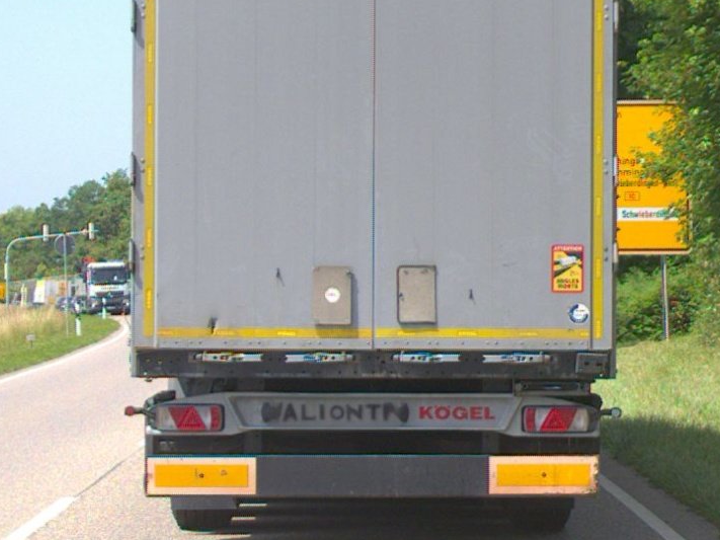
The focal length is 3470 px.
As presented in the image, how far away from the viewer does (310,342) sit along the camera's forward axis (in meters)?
17.5

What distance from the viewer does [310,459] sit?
18.0 metres

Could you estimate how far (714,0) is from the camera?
6005 centimetres

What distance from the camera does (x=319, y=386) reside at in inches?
824

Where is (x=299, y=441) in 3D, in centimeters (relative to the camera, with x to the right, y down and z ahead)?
(-32, 91, 1861)

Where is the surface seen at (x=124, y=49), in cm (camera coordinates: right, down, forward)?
(-119, -111, 1754)

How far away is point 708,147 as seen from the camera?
6919cm

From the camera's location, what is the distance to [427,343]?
57.5 feet

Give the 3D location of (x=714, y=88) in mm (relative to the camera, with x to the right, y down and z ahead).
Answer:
(6319, -3206, 61979)

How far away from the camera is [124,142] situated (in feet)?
57.7

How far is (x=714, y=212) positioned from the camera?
6870 cm

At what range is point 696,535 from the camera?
20855 mm
